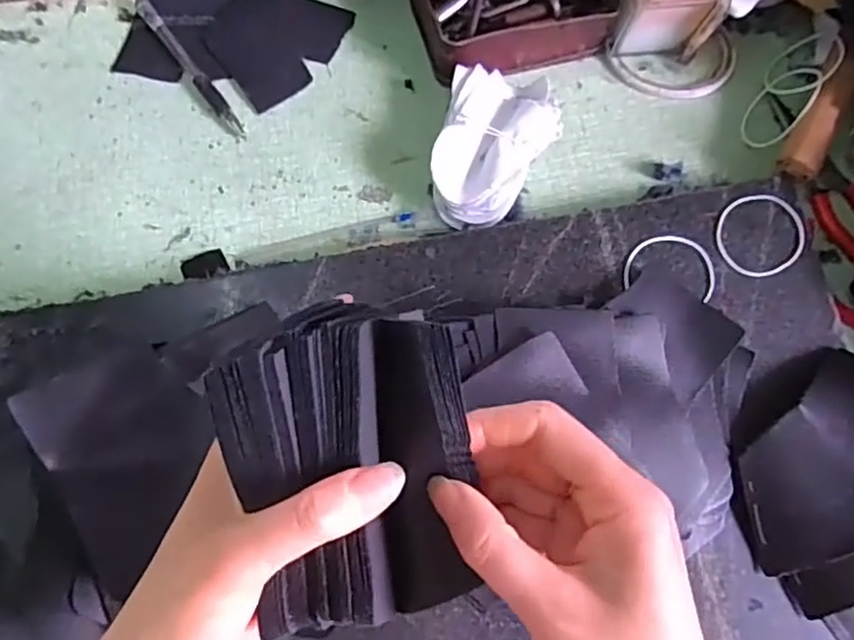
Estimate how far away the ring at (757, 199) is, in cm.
40.3
